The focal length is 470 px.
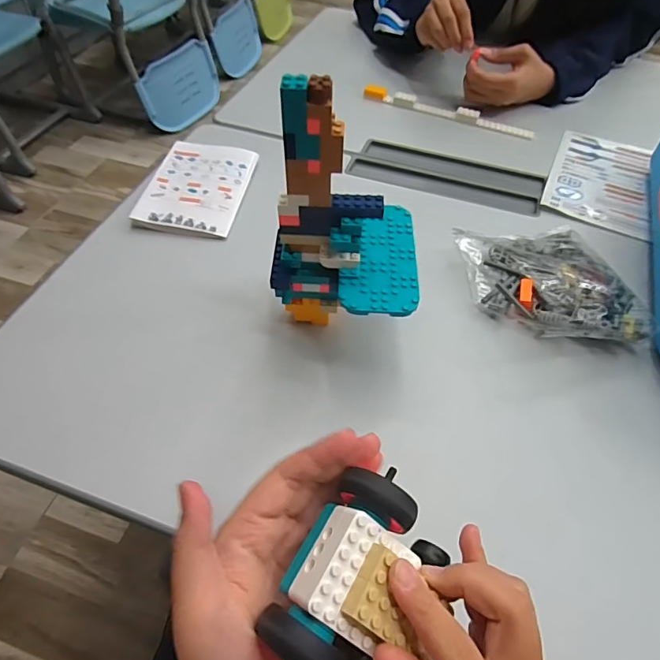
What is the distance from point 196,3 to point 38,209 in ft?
2.749

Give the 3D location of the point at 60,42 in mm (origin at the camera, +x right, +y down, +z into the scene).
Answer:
(-860, -915, 1513)

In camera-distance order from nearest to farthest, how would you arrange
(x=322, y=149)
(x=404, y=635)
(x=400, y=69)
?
1. (x=404, y=635)
2. (x=322, y=149)
3. (x=400, y=69)

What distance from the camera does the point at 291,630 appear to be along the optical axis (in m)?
0.202

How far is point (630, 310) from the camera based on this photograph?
0.438m

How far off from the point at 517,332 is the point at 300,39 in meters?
0.655

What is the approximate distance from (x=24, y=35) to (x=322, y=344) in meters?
1.525

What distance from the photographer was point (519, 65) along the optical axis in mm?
637

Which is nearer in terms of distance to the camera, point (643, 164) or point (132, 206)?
point (132, 206)

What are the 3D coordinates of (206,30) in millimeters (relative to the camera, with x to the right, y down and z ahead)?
(-433, -1049, 1659)

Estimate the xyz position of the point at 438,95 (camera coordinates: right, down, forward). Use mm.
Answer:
(164, -353, 710)

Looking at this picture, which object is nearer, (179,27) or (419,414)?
(419,414)

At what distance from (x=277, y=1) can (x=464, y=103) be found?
1791 millimetres

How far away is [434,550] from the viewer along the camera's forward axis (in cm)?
26.4

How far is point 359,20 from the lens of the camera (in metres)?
0.850

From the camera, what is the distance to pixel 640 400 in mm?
412

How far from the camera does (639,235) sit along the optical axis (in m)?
0.525

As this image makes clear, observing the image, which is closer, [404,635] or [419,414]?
[404,635]

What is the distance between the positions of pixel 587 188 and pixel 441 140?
0.199 meters

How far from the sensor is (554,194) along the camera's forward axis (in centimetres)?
57.1

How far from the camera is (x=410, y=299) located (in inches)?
14.40

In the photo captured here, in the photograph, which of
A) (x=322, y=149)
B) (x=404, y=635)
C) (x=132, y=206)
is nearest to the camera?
(x=404, y=635)

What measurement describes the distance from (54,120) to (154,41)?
738mm
